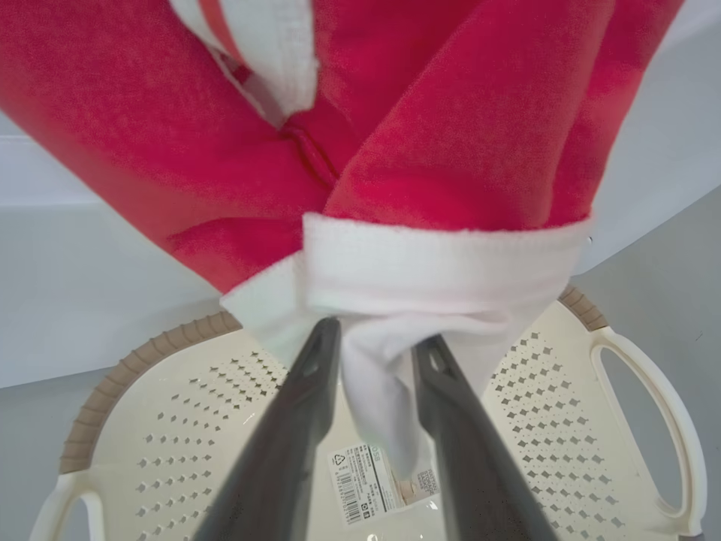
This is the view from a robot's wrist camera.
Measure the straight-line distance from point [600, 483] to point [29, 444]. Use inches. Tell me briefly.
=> Straight-line distance, point [600, 483] to point [29, 444]: 15.0 in.
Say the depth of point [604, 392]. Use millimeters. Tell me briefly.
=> The camera sees point [604, 392] at a depth of 205 mm.
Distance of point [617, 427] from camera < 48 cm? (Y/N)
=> Y
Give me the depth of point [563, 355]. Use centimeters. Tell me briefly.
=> The range from the camera to point [563, 355] is 22.8 cm.
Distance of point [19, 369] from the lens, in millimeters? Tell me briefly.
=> Point [19, 369] appears at a camera distance of 260 mm.
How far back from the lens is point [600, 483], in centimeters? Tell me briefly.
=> The camera sees point [600, 483] at a depth of 19.9 cm.
